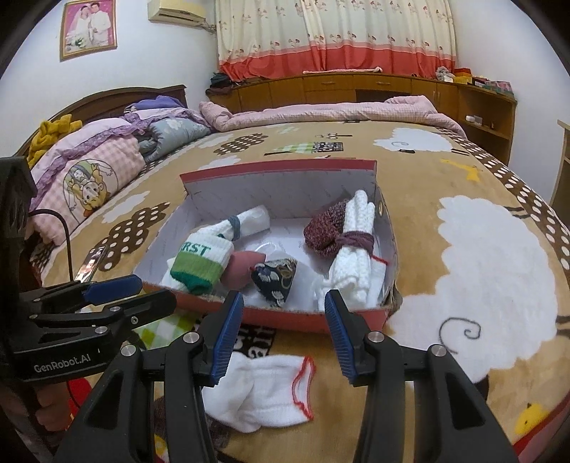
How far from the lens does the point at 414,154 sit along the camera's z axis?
476 mm

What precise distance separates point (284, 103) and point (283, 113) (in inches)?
51.33

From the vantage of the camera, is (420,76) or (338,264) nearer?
(338,264)

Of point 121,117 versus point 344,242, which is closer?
point 344,242

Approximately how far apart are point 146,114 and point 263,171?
1.188m

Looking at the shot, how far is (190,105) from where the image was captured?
190.8cm

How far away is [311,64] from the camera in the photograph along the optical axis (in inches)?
74.25

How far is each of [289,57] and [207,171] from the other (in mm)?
2641

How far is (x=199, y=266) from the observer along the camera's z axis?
184 millimetres

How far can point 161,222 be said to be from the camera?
15.31 inches

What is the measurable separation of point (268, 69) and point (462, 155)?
2523mm

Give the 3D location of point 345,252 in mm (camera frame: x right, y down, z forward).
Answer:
(50, 11, 178)

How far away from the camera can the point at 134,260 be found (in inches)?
12.17

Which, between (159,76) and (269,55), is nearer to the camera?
(159,76)

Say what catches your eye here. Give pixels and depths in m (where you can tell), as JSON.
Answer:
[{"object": "dark patterned pouch", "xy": [273, 280], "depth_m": 0.186}, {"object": "curtain", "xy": [335, 32]}]

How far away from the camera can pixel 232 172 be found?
276 millimetres

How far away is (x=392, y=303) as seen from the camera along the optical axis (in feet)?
0.456

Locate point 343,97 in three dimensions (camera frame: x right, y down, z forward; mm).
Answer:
(603, -1469, 1876)
